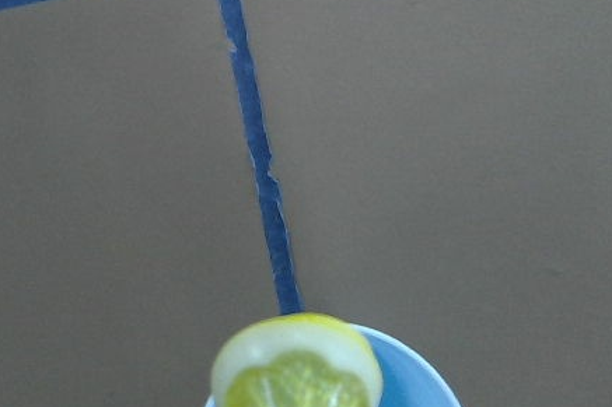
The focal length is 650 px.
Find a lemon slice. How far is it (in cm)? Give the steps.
Position in the image: (296, 379)
Edge pixels: (212, 381), (381, 381)
Apparent size = 381 − 212 = 169 px
Actual size ≈ 3.6 cm
Distance from the camera = focal length × actual size / apparent size = 650 × 3.6 / 169 = 13.8 cm
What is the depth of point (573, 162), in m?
0.27
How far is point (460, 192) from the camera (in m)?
0.27
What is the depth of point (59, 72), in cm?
29.2
